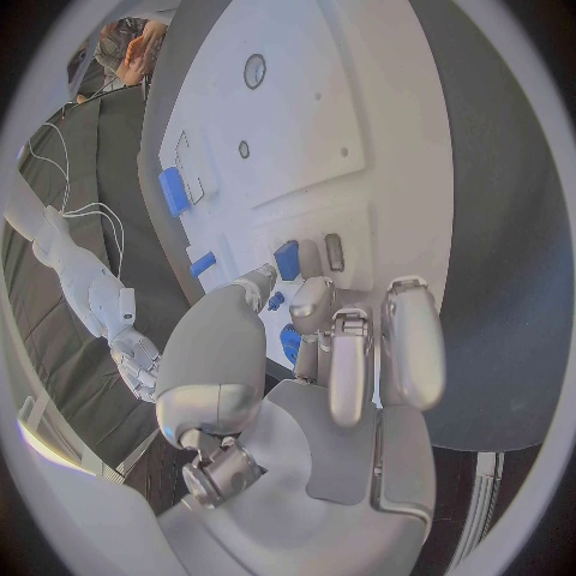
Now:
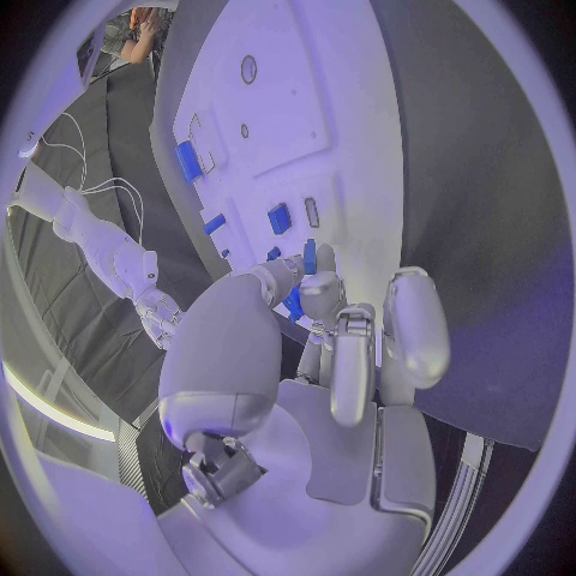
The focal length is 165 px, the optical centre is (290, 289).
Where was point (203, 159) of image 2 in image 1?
[190, 187]
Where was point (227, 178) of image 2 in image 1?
[218, 210]
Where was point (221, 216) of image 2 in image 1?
[210, 255]
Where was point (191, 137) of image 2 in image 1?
[178, 161]
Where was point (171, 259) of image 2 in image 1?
[156, 297]
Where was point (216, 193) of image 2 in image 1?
[205, 229]
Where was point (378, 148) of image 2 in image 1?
[426, 173]
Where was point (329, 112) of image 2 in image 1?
[365, 124]
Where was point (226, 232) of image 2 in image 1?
[216, 273]
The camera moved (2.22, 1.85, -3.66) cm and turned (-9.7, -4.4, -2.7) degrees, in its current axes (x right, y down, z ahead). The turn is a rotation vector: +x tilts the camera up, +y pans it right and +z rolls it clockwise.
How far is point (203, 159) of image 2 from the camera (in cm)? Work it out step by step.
In image 1: (190, 187)
Lens distortion: too large to triangulate
Depth by eye ≈ 19.6 cm
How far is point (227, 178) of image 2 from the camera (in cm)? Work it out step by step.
In image 1: (218, 210)
Lens distortion: too large to triangulate
Depth by eye ≈ 21.5 cm
